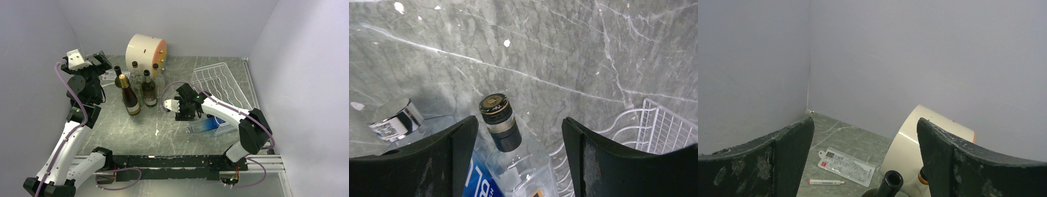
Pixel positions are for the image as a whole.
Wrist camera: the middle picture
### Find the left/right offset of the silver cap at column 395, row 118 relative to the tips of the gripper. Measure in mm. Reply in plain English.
Something like 94 mm to the left.

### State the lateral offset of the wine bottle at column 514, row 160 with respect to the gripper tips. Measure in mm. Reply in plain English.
Looks like 8 mm to the left.

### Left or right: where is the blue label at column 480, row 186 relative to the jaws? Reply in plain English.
Confirmed: left.

